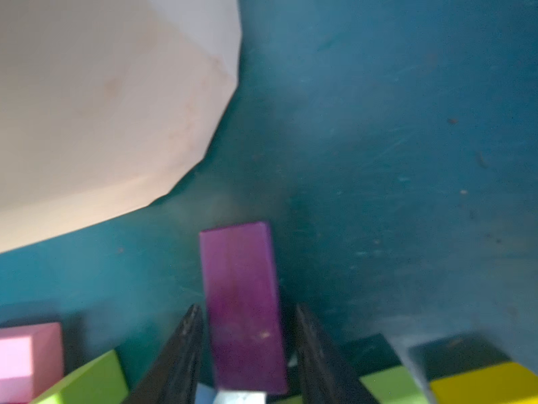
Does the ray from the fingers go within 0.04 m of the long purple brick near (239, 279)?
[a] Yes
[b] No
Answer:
[a] Yes
